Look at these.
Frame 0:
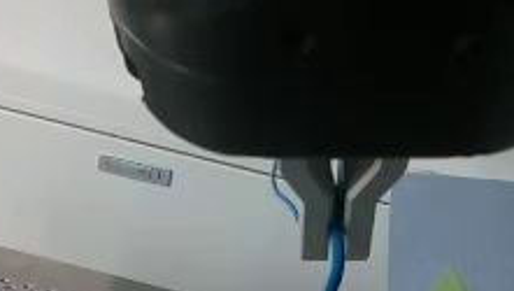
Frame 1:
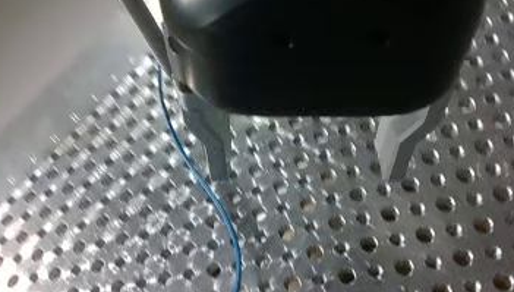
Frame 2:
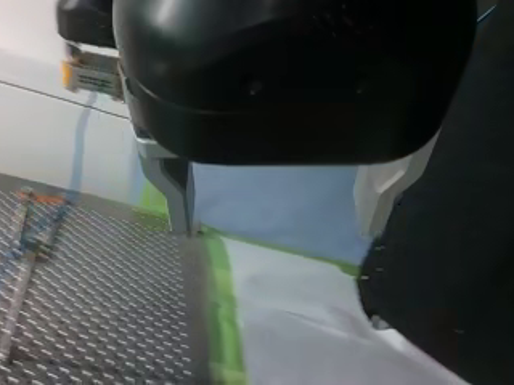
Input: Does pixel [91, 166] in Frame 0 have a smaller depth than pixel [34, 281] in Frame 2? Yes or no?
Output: no
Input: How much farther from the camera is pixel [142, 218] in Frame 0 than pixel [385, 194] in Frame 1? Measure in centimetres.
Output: 89.1
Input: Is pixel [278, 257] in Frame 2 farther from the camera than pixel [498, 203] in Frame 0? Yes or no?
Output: no
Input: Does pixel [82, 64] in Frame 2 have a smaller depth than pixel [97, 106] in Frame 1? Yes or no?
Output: no
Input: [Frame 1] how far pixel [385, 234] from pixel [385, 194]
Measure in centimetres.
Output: 2.4
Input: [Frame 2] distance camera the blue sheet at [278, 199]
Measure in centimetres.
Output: 107.9
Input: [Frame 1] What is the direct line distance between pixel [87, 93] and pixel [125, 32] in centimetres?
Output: 6.0
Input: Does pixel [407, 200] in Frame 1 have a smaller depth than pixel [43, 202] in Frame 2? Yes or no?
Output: yes
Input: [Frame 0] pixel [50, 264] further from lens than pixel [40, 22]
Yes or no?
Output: no
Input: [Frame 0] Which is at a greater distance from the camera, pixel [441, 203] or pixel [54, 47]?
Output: pixel [54, 47]
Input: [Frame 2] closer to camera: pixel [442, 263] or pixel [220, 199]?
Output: pixel [442, 263]
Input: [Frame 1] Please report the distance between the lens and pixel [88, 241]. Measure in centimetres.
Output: 27.5
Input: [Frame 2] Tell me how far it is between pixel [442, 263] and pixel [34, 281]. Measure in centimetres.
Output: 57.0
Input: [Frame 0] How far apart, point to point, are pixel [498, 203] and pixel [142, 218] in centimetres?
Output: 54.7
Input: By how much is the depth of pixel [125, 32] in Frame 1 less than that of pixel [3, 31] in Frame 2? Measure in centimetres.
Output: 87.7
